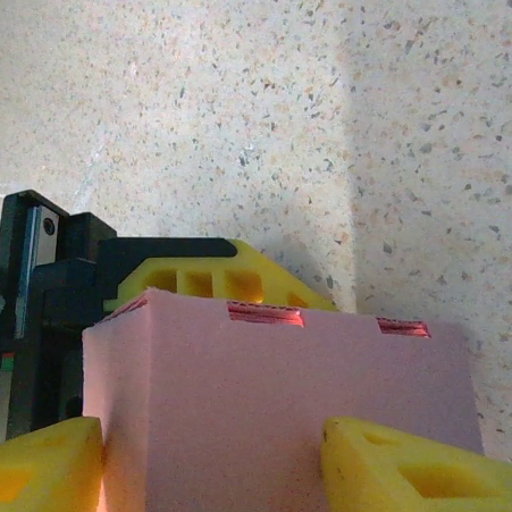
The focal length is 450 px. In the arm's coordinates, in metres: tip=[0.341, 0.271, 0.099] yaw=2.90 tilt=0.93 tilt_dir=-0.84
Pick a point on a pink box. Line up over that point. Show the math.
Pink box: pixel (273, 395)
Spot straight below the gripper: (405, 374)
Offset right in the image ≈ 0.012 m (measured in the arm's xy plane; from this camera angle, the point appears left of the landing spot)
Offset up in the image ≈ 0.011 m (measured in the arm's xy plane; from this camera angle, the point appears below the landing spot)
Image right, in the arm's axes = (cos(yaw), sin(yaw)) = (cos(2.90), sin(2.90)) = (-0.971, 0.239)
Image up, in the arm's axes = (-sin(yaw), cos(yaw)) = (-0.239, -0.971)
Move = offset right × image right + offset up × image up = 0.012 × (-0.971, 0.239) + 0.011 × (-0.239, -0.971) = (-0.014, -0.008) m
Target = tip + move = (0.341, 0.271) + (-0.014, -0.008) = (0.327, 0.263) m
Distance to move = √((-0.014)² + (-0.008)²) = 0.016 m
Lined up already (within 0.02 m)? 0.016 < 0.02, so yes
